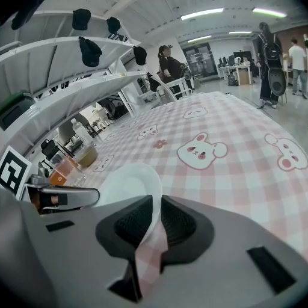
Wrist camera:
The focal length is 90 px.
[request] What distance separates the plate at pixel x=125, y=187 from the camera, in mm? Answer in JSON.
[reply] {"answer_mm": 156}
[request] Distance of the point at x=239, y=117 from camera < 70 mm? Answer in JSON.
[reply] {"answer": false}
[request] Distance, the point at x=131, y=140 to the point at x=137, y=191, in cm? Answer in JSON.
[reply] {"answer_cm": 22.2}
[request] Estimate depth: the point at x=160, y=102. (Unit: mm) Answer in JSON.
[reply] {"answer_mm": 1230}
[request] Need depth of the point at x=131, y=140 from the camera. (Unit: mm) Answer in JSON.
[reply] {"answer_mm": 326}
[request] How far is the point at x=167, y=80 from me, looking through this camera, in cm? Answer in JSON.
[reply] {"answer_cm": 125.2}
